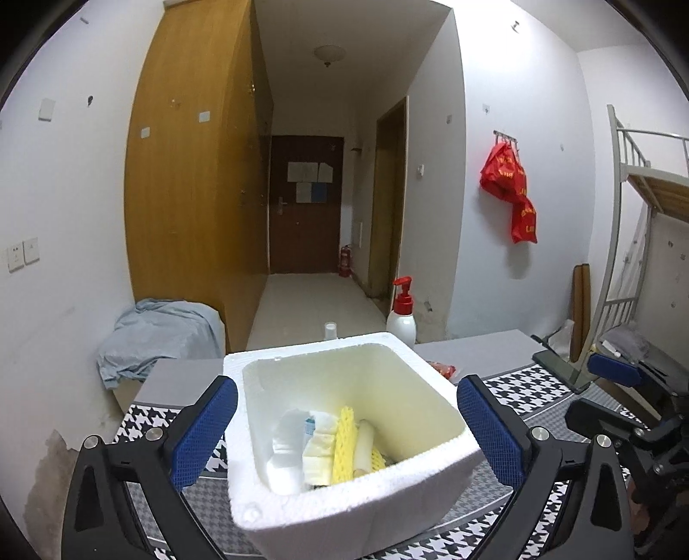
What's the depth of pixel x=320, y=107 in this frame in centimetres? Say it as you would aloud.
three hundred nine centimetres

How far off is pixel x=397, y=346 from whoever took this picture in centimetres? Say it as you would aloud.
twenty-six centimetres

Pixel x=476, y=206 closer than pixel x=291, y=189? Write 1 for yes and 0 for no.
1

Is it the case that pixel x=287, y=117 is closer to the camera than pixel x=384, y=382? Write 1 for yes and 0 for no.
0

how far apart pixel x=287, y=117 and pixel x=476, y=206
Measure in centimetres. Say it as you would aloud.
three hundred fifteen centimetres

